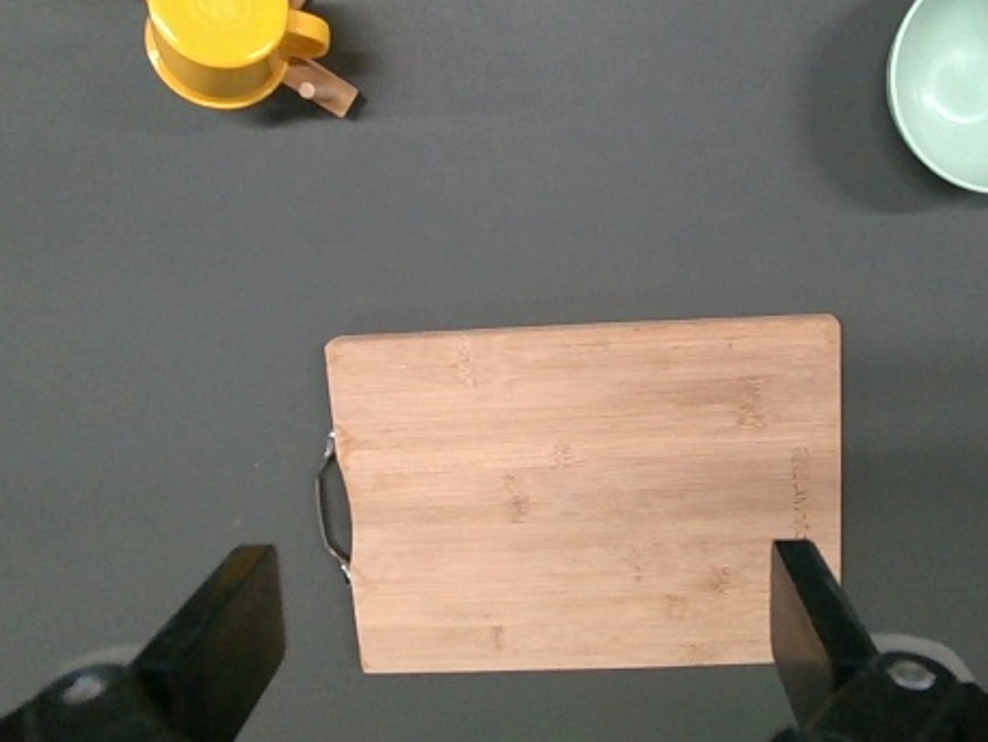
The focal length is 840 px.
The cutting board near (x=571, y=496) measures 12.7 in across.
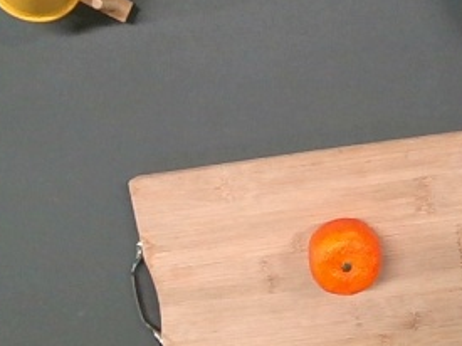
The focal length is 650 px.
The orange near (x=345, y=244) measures 2.4 in across.
